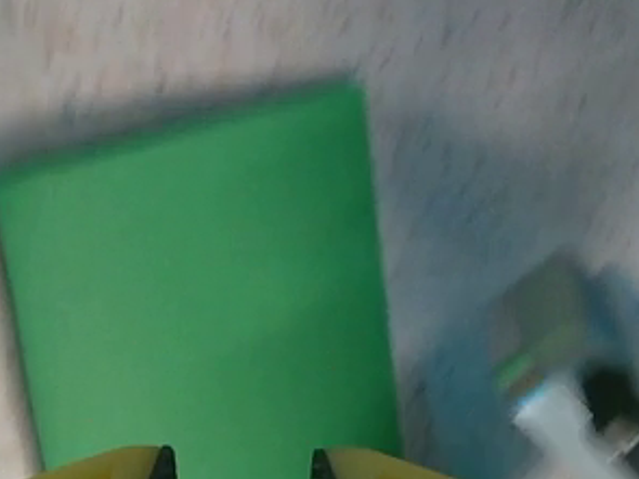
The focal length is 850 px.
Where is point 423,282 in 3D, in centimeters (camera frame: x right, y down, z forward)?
(2.7, 1.1, 23.1)

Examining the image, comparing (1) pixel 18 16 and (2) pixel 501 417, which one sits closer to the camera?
(1) pixel 18 16

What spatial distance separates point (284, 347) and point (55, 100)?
7.9 centimetres

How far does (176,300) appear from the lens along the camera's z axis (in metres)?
0.174

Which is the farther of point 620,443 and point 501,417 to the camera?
point 501,417

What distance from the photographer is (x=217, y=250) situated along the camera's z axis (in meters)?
0.180

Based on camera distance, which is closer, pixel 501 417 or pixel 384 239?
pixel 384 239

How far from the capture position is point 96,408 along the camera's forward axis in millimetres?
163

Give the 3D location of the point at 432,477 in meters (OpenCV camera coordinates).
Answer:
(0.010, 0.023, 0.084)

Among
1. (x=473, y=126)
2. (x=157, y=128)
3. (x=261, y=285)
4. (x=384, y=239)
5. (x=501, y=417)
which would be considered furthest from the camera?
(x=501, y=417)

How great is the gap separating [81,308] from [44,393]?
17 millimetres

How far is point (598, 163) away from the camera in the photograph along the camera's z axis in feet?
0.952

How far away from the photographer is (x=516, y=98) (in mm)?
254

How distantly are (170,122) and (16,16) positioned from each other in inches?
1.50

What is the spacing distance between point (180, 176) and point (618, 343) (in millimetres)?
88

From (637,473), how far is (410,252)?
0.268 ft

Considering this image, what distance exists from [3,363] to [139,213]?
38mm

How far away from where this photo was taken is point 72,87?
6.02 inches

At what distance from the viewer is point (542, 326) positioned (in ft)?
0.576

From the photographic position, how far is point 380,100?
0.213 m

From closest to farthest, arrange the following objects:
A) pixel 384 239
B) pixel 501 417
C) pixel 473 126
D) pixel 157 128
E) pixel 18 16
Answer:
1. pixel 18 16
2. pixel 157 128
3. pixel 384 239
4. pixel 473 126
5. pixel 501 417

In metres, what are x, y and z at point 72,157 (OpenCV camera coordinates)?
(-0.046, -0.015, 0.154)

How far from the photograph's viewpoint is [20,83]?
146mm
